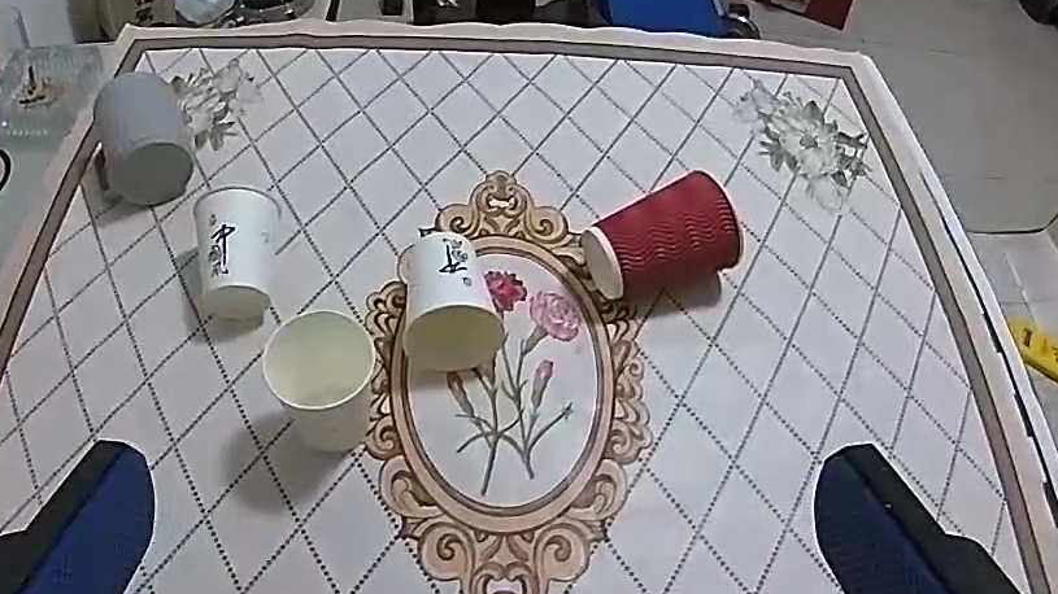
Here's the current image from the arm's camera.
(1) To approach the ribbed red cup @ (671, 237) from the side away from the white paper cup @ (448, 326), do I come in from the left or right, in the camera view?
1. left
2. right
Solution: 2.
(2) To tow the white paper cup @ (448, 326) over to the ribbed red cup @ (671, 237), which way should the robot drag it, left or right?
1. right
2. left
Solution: 1.
